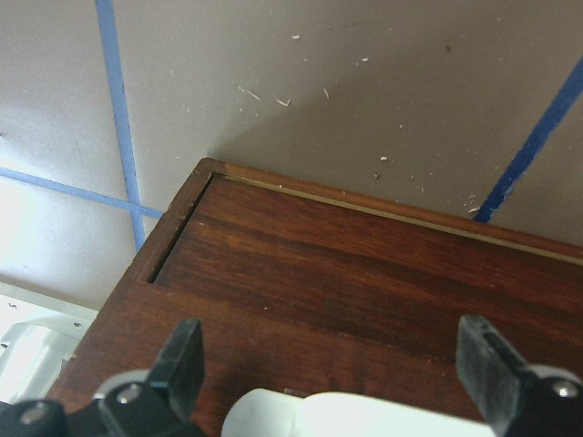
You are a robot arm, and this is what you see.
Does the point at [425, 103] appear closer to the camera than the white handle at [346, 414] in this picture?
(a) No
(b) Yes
a
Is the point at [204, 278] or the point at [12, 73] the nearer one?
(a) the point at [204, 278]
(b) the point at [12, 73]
a
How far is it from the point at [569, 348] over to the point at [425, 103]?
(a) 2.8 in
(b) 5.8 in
b
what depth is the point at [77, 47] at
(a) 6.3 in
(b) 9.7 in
b
